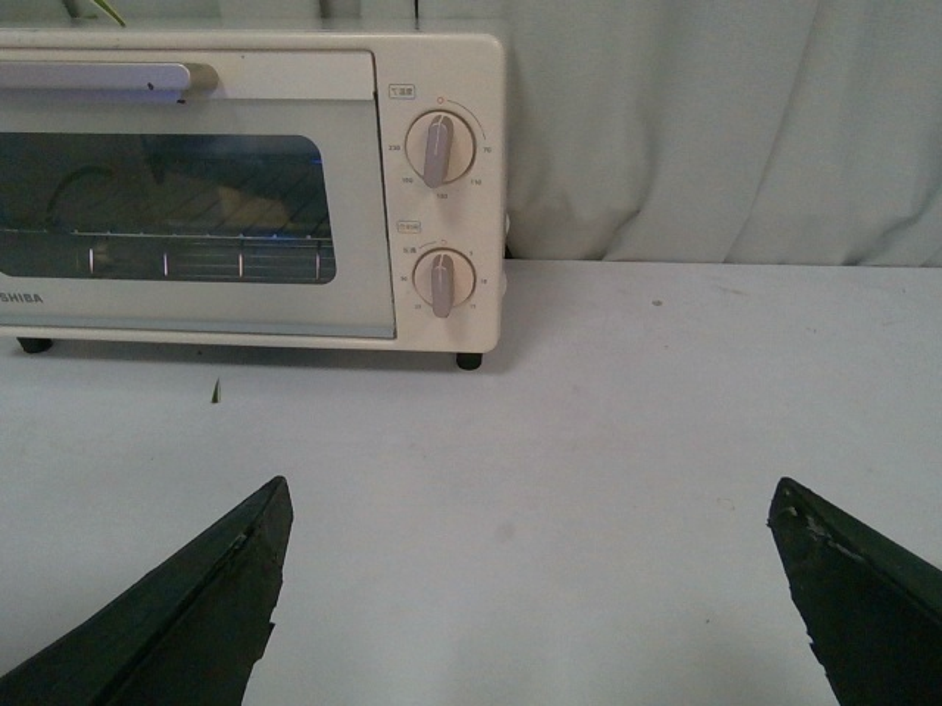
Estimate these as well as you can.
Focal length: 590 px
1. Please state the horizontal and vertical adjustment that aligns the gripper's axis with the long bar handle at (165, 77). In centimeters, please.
15 centimeters to the left and 5 centimeters up.
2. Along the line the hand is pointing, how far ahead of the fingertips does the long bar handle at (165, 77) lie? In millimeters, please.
221 millimeters.
